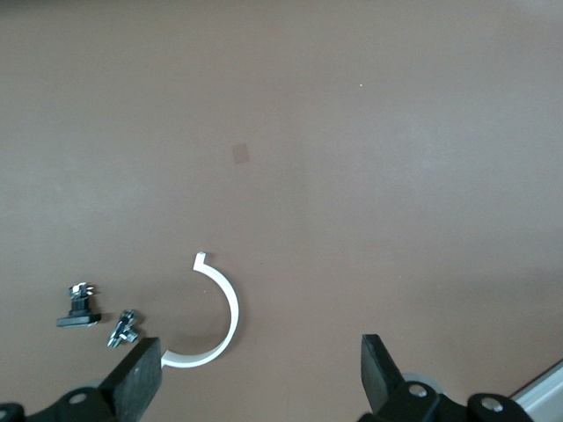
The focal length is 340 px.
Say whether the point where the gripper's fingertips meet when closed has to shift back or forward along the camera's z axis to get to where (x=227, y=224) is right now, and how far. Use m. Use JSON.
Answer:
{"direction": "forward", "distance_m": 0.374}

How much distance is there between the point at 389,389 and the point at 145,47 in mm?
590

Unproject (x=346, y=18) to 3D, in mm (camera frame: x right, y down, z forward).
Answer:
(97, -307, 529)

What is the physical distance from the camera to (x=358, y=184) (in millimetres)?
534

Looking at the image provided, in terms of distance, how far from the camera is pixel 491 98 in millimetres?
528

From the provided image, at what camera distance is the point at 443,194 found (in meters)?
0.532

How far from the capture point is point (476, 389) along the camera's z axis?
0.535 meters

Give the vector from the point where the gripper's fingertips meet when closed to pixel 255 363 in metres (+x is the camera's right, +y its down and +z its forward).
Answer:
(-0.035, 0.174, 0.376)

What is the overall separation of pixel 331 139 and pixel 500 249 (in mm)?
317

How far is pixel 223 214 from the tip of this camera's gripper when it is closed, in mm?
388

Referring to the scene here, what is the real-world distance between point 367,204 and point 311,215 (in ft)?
0.290

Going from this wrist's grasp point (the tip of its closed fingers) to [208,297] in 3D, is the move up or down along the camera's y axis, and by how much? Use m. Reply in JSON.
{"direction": "down", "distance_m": 0.069}

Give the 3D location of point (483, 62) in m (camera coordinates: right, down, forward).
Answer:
(0.311, -0.237, 0.527)

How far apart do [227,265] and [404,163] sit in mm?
320

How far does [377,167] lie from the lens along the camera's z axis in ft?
1.748

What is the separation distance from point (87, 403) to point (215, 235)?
1.449 feet

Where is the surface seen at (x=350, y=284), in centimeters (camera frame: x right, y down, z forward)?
(10.4, 11.0, 53.6)

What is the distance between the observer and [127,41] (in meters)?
0.536

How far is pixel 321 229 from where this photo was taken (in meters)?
0.536

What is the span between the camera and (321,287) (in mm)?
537

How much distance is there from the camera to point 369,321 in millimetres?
537

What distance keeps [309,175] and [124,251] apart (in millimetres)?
317
